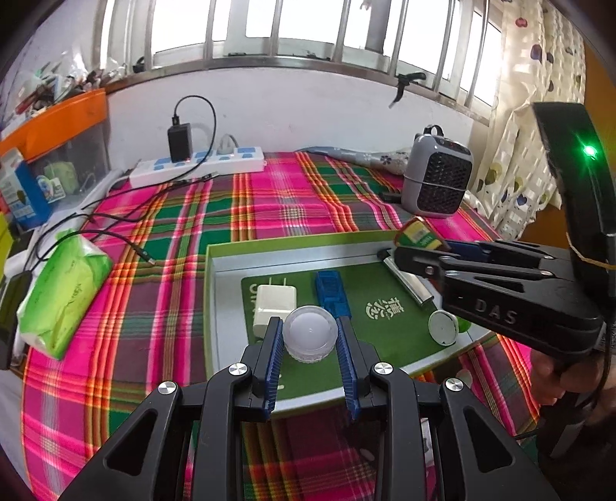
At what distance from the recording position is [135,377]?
0.136m

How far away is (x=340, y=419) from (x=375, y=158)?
466mm

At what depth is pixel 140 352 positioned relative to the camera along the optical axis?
0.152 metres

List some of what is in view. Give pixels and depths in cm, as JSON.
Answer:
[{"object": "frosted white round jar", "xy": [308, 336], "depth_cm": 11.1}, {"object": "green-rimmed tray", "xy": [269, 244], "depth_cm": 21.7}]

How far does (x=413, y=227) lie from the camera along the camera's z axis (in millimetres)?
157

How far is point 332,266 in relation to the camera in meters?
0.244

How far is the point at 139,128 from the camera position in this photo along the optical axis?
37.2 cm

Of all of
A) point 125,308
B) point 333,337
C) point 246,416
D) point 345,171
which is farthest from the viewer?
point 345,171

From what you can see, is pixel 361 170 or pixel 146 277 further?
pixel 361 170

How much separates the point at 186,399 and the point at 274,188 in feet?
1.097

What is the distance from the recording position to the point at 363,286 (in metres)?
0.230

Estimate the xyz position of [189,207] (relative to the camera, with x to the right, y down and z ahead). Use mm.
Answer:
(-166, -78, 301)

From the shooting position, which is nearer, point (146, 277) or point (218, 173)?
point (146, 277)

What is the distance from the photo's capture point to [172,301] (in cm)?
19.3

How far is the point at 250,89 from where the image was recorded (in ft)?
1.276

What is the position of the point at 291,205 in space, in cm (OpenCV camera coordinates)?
(-2.1, -7.5, 31.2)

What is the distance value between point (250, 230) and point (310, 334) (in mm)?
190

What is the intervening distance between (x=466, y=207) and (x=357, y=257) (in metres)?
0.359
